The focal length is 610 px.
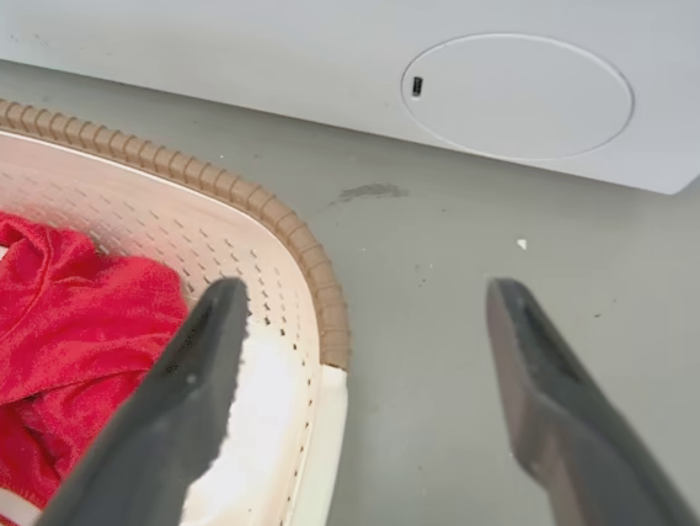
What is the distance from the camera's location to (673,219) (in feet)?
1.24

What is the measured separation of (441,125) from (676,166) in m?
0.13

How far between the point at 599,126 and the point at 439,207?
10.8 centimetres

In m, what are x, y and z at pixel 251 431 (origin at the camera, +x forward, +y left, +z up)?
(0.330, 0.054, -0.091)

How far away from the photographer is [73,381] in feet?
0.95

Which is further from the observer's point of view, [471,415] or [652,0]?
[471,415]

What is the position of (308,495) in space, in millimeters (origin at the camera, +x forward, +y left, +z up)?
(210, 15, -80)

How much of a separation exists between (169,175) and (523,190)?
0.769 feet

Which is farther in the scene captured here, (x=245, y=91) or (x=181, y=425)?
(x=245, y=91)

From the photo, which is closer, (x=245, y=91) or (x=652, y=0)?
(x=652, y=0)

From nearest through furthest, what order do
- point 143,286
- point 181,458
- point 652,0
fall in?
1. point 181,458
2. point 652,0
3. point 143,286

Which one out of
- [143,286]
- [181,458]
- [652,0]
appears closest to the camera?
[181,458]

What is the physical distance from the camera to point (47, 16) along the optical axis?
1.187ft

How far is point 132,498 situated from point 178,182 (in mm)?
185

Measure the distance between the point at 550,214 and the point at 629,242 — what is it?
1.96 inches

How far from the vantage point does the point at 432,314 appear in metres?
0.36

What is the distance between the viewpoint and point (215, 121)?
41.3 centimetres

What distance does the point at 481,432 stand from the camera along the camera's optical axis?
1.111 ft

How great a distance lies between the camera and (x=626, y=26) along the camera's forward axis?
25.4cm

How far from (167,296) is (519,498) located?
21.9 cm

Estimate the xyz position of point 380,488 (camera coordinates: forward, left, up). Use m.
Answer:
(0.330, -0.016, -0.122)

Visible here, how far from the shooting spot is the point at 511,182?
15.46 inches

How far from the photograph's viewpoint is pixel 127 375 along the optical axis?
0.29 metres
